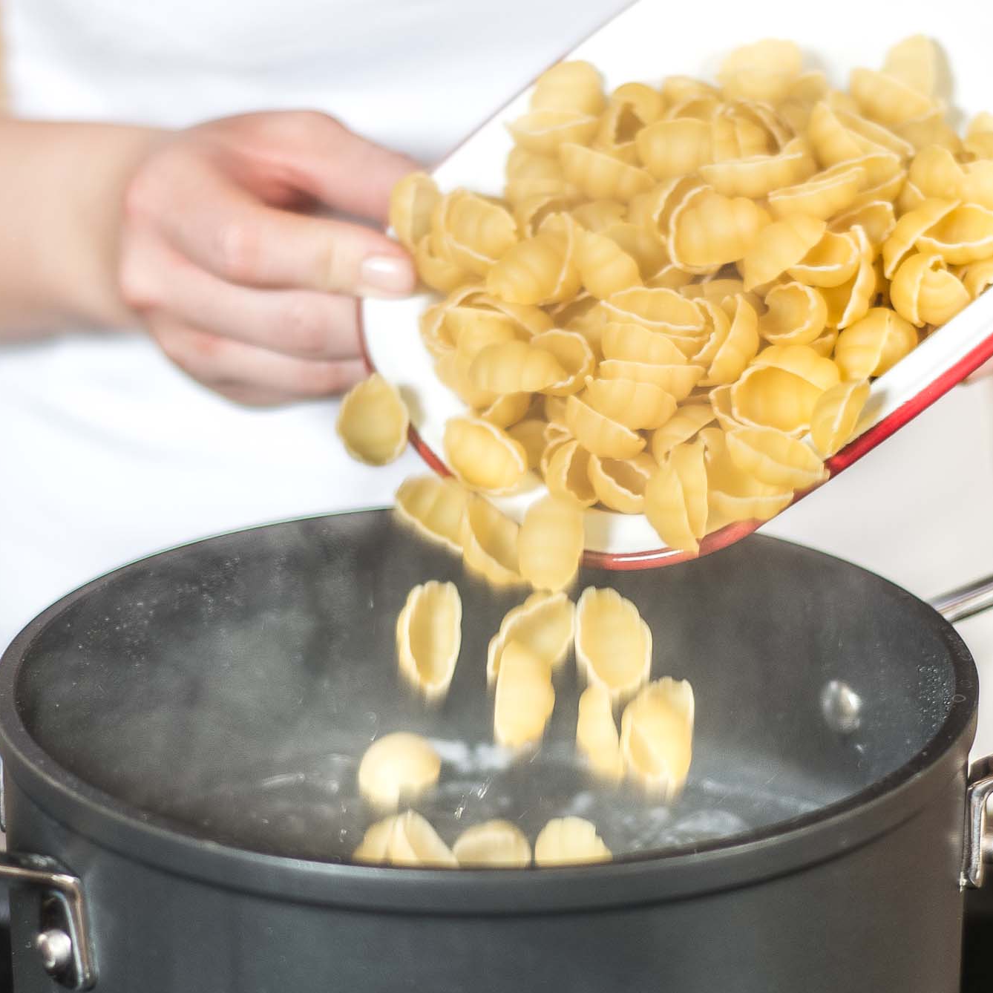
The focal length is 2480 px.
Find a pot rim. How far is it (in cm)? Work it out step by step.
Location: (478, 885)
Edge pixels: (7, 794), (957, 839)
Apparent size = √((957 − 7)² + (839 − 794)²) = 951 px
Physical size ≈ 21.6 cm
Depth = focal length × physical size / apparent size = 2480 × 21.6 / 951 = 56.3 cm
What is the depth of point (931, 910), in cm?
61.1
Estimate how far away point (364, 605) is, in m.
0.763
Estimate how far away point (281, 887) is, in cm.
55.8
